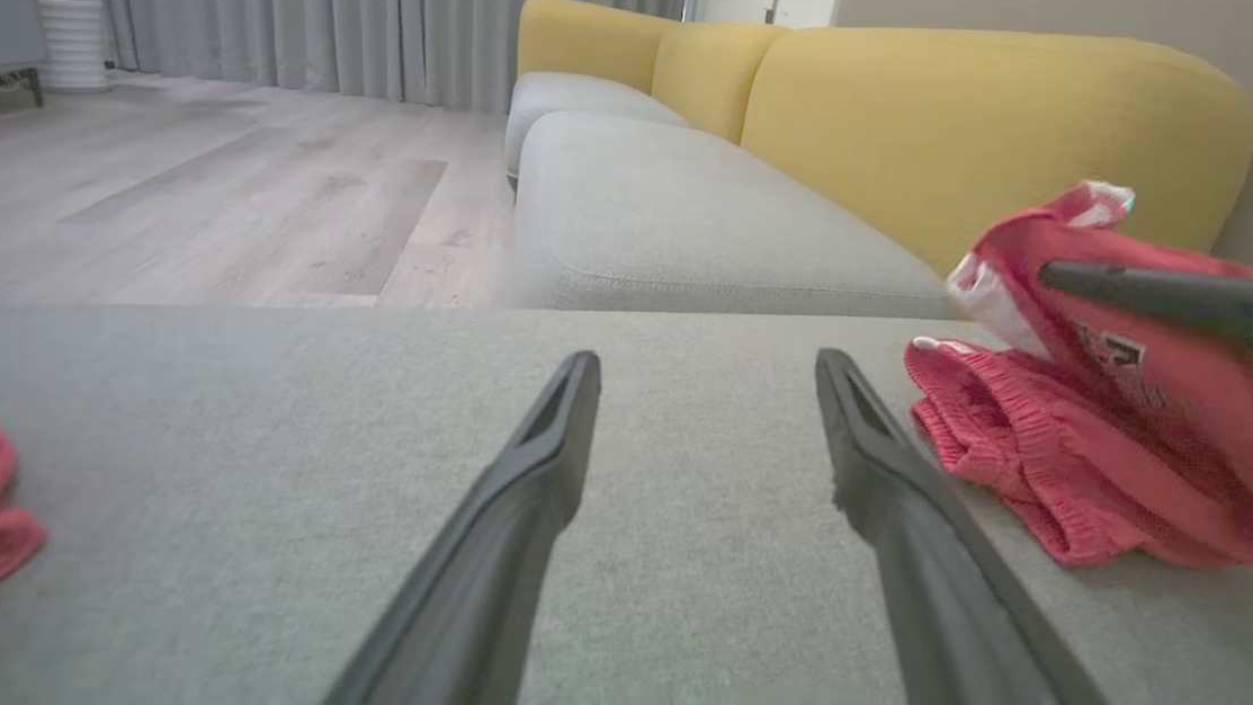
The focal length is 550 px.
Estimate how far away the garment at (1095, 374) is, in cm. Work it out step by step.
Actual size ≈ 16.9 cm
Opposite edges: (1026, 212), (1177, 564)
Size in the image = √((1177 - 1026)² + (564 - 212)²) = 383 px
Distance from the camera = focal length × actual size / size in the image = 550 × 16.9 / 383 = 24.3 cm
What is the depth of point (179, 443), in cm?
20.9
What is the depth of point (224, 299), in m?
0.992
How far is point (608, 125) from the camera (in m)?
1.219
